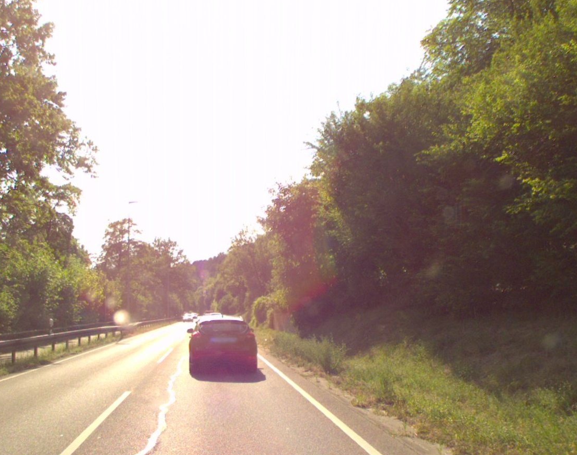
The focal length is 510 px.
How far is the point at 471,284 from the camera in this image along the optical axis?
1382 centimetres

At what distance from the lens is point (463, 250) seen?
39.5ft

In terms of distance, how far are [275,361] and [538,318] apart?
7.41 m

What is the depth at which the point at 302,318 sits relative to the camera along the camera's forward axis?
2470cm

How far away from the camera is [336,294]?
925 inches

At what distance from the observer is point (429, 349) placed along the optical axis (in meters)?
11.8

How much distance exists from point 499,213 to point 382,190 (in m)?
5.03

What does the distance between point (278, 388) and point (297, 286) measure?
1508 centimetres

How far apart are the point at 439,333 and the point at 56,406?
8785mm

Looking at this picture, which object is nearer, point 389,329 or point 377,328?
point 389,329

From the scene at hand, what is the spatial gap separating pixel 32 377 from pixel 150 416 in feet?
19.6

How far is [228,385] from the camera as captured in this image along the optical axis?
1013 cm

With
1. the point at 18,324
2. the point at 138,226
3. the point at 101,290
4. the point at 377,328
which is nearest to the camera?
the point at 377,328

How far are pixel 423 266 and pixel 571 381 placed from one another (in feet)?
26.4

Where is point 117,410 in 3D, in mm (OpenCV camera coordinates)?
(-2709, 2822, 7372)

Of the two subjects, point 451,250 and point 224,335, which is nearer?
point 224,335

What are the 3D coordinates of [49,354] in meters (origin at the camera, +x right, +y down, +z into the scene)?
(-8.78, 4.53, 17.01)

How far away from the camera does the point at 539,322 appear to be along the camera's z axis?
10601 mm

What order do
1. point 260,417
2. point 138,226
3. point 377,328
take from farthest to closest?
point 138,226 > point 377,328 > point 260,417

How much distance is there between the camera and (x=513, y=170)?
32.9 ft

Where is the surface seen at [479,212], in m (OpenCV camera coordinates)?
(3.64, -0.22, 10.97)

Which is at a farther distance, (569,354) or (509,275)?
(509,275)

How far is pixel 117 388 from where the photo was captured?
9.49 m
